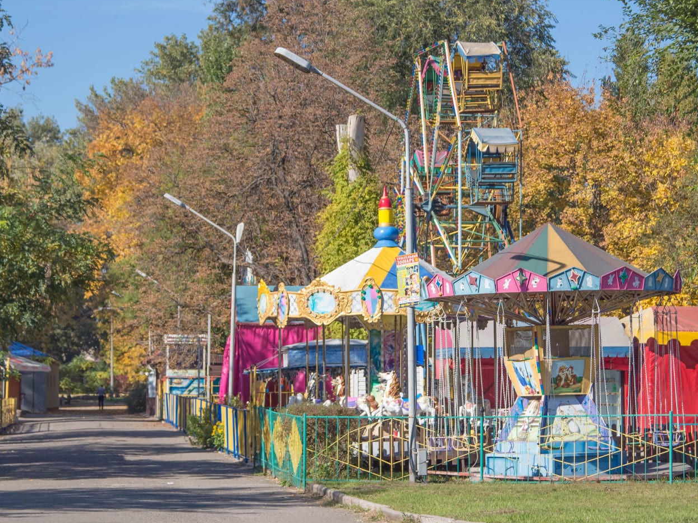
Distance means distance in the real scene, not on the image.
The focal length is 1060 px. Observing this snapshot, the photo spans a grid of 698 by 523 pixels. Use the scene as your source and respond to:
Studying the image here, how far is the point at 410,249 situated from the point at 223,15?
44.5m

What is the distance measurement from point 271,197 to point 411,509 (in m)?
29.7

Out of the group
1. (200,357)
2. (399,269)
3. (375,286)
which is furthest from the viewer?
(200,357)

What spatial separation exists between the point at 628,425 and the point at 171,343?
3016 centimetres

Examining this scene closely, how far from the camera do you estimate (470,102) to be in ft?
119

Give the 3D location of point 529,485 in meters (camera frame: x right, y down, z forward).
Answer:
(2.89, 3.57, 16.87)

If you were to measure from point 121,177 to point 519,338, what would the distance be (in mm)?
45716

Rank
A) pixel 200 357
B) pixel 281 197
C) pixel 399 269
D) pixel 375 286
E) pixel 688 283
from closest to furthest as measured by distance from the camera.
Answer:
1. pixel 399 269
2. pixel 375 286
3. pixel 688 283
4. pixel 281 197
5. pixel 200 357

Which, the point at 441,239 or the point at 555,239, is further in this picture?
the point at 441,239

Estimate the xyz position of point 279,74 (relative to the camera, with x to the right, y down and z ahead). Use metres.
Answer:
(-2.86, -7.66, 43.28)

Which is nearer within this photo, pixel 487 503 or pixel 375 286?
pixel 487 503

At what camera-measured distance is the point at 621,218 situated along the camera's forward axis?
38.6 metres

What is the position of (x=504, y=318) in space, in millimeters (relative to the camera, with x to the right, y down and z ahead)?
(2995, 1105, 20417)

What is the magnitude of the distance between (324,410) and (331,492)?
2269mm

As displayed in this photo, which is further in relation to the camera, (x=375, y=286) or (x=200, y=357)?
(x=200, y=357)

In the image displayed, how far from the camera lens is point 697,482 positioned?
56.1 feet

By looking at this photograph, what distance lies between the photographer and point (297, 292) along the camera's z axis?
23.3 meters

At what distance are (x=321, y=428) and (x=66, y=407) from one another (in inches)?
2408

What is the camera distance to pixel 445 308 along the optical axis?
71.3 feet

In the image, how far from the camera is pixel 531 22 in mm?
48519

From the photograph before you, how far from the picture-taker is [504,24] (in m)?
47.8

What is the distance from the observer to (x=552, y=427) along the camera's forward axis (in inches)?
717

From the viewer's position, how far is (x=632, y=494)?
50.8ft
